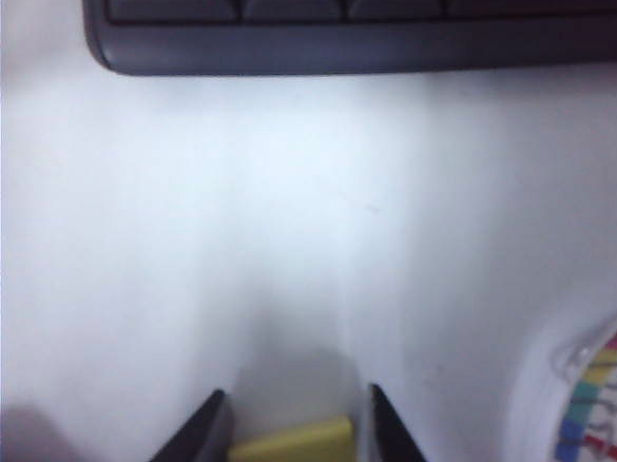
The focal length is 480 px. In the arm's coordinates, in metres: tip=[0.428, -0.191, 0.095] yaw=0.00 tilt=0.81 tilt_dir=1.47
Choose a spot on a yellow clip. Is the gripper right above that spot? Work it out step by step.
Yellow clip: pixel (292, 442)
Spot straight below the gripper: (298, 396)
Gap right in the image ≈ -0.001 m
Gap up in the image ≈ -0.008 m
Image right, in the arm's axes = (cos(yaw), sin(yaw)) = (cos(0.00), sin(0.00)) = (1.000, 0.000)
Image up, in the arm's axes = (-sin(yaw), cos(yaw)) = (0.000, 1.000)
Move = gap right × image right + gap up × image up = -0.001 × (1.000, 0.000) + (-0.008) × (0.000, 1.000) = (-0.001, -0.008) m
Goal = tip + move = (0.428, -0.191) + (-0.001, -0.008) = (0.427, -0.199) m
Length of the move = √((-0.001)² + (-0.008)²) = 0.008 m
Lined up (within 0.02 m)? 0.008 < 0.02, so yes
